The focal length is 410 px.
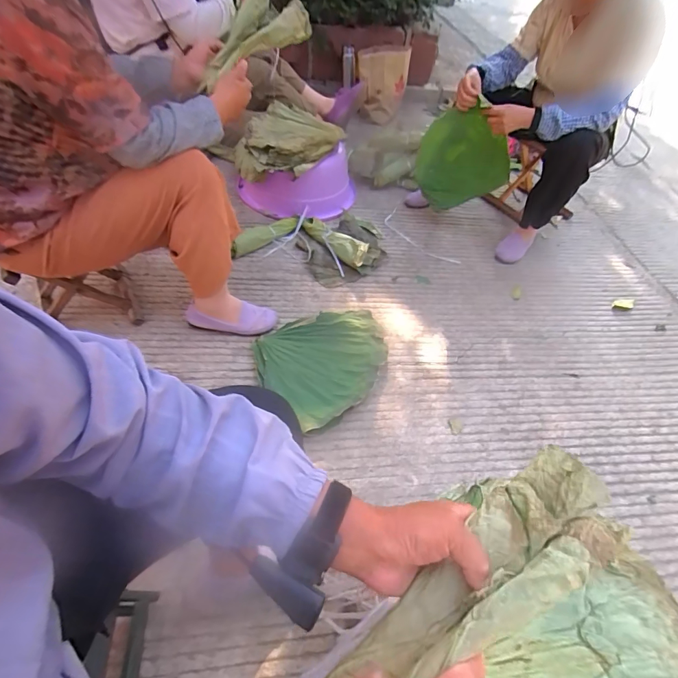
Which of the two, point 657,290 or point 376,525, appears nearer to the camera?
point 376,525

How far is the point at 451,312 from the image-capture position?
127.5cm

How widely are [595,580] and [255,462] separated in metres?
0.478

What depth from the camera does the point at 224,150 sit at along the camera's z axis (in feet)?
5.323

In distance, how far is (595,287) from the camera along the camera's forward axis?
1.407 metres

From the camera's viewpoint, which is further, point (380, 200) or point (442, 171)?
point (380, 200)

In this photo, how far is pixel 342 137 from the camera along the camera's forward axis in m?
1.405

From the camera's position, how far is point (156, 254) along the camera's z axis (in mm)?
1268

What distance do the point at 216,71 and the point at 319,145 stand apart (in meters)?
0.476

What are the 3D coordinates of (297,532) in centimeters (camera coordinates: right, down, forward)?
(-3.4, 16.1, 33.7)

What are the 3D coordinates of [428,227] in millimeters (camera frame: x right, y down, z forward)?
(341, -425, 1549)

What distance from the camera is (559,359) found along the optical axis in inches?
46.55

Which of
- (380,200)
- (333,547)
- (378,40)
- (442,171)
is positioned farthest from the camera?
(378,40)

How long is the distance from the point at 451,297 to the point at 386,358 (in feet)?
1.249

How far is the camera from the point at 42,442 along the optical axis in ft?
0.875

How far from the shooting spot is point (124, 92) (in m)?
0.696

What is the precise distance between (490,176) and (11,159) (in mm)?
1267

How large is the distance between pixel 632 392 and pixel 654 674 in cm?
83.9

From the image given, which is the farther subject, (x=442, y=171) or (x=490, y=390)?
(x=442, y=171)

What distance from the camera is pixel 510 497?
0.384 m

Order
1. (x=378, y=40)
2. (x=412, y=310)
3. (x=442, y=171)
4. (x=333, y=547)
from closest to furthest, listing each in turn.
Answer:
(x=333, y=547) < (x=412, y=310) < (x=442, y=171) < (x=378, y=40)

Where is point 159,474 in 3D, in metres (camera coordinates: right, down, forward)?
(-0.147, 0.111, 0.334)
